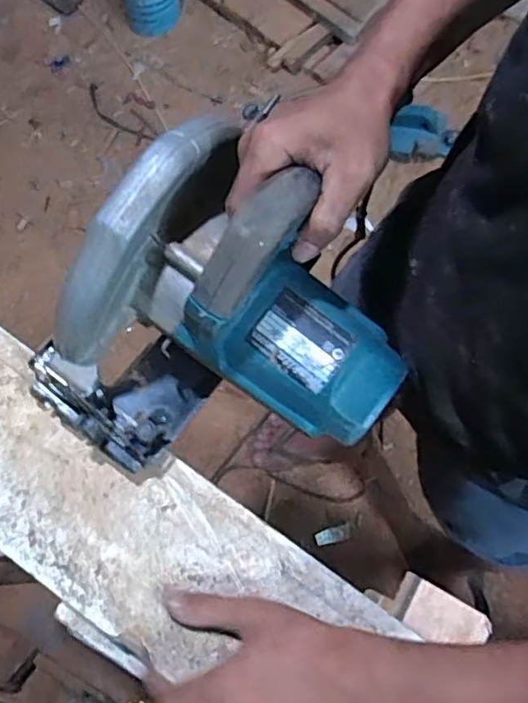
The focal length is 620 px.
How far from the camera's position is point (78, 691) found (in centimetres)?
119.1

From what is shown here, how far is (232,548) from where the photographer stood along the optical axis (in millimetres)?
482

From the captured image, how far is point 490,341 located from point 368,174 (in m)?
0.132

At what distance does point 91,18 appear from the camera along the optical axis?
186.4 centimetres

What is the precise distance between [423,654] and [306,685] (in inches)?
3.12

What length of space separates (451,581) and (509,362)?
1.049m

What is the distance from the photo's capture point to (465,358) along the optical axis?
43.8 cm

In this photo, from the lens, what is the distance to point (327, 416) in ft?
1.361

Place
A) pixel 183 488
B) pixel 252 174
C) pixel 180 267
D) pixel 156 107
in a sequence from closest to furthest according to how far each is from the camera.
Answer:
1. pixel 252 174
2. pixel 180 267
3. pixel 183 488
4. pixel 156 107

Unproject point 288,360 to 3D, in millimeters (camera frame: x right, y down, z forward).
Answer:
(14, 5, 409)

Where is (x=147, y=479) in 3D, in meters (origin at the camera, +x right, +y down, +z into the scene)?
(-0.094, 0.099, 0.482)

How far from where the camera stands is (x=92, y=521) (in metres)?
0.471

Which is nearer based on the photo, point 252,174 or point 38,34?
point 252,174

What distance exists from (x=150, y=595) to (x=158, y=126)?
1.606 meters

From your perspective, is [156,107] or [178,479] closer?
[178,479]

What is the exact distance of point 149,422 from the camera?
46.1 cm

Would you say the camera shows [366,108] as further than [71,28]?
No

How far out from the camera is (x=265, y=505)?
54.13 inches

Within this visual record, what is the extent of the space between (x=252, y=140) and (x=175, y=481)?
0.267 metres

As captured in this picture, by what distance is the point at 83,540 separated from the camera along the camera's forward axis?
0.468 metres

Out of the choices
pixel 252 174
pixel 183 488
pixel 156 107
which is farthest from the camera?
pixel 156 107

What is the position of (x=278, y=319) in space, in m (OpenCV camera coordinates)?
(0.007, -0.022, 0.407)

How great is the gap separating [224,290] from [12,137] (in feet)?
5.358
